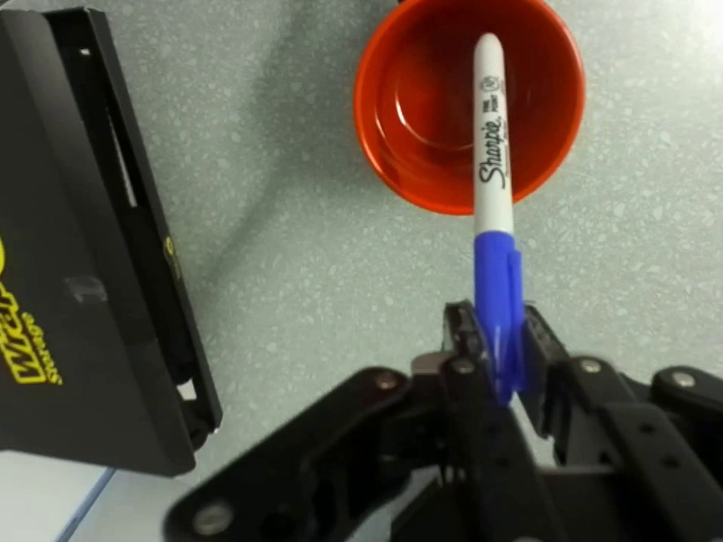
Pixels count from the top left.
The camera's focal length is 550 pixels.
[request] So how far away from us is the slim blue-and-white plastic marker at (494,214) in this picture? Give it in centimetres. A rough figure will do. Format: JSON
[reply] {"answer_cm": 17}
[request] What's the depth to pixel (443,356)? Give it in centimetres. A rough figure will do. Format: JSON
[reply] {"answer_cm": 14}
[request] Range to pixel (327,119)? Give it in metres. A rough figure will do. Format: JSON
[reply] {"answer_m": 0.31}
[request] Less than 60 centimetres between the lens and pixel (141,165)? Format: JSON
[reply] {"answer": true}
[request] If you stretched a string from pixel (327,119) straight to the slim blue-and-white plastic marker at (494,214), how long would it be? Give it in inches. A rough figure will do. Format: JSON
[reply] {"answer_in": 6}
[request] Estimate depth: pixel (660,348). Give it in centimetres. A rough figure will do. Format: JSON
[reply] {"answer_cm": 34}
